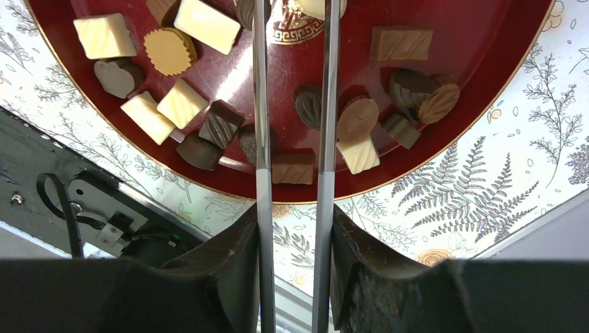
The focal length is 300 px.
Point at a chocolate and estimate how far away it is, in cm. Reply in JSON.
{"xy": [401, 43], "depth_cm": 18.6}
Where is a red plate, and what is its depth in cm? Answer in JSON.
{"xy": [485, 30], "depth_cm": 19.5}
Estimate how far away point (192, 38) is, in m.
0.20
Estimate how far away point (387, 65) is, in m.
0.21
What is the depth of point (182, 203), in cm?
27.6
